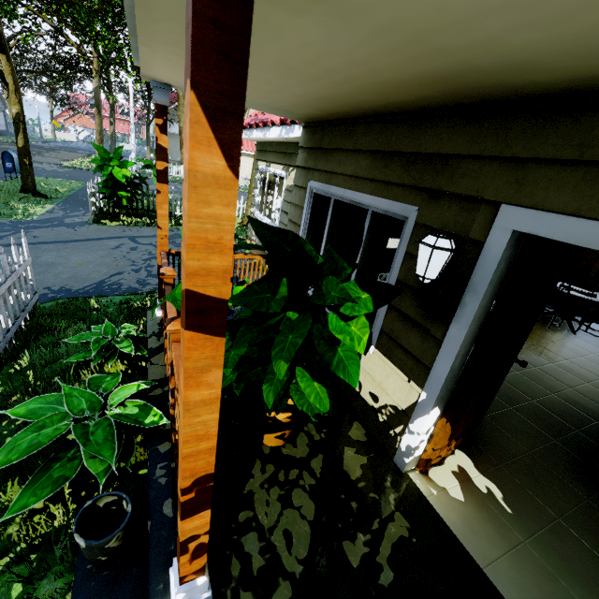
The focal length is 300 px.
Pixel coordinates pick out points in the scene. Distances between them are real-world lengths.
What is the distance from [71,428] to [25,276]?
132 inches

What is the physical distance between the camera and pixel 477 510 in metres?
2.39

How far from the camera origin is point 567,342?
598 centimetres

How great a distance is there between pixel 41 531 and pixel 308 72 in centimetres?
364

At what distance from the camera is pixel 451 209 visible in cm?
213

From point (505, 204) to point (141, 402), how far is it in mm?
3112

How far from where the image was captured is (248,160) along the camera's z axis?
3425 centimetres

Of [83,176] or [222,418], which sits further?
[83,176]

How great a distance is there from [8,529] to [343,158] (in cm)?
425

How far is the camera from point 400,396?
8.58 ft

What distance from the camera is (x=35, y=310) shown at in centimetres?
460

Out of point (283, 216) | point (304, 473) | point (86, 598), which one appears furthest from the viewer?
point (283, 216)

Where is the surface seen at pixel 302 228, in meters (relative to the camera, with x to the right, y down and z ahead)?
(0.05, -0.99, 4.18)

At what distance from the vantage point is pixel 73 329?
413cm

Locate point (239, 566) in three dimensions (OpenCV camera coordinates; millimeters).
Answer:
(-363, 1607, 1801)

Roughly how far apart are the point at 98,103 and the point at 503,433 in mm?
39323

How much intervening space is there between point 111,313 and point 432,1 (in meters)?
5.30

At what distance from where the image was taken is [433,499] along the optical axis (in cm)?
241

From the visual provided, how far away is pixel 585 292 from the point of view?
709 centimetres

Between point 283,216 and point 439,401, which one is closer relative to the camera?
point 439,401

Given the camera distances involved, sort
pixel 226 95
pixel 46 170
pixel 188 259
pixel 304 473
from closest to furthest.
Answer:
1. pixel 226 95
2. pixel 188 259
3. pixel 304 473
4. pixel 46 170

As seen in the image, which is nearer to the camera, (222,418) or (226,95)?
(226,95)

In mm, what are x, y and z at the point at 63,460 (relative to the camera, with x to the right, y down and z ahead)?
(-1769, 1209, 2242)
